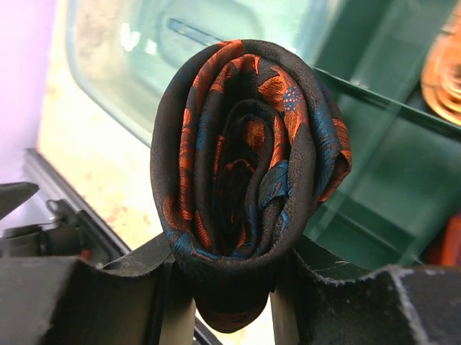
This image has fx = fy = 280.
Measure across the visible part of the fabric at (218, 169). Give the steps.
True span ~ 5.0 cm
Edge pixels: (154, 129), (306, 223)
Apparent span = sqrt((306 - 154)**2 + (223 - 129)**2) = 179 px
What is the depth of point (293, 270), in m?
0.075
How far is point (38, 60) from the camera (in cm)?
58.9
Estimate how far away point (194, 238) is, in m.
0.076
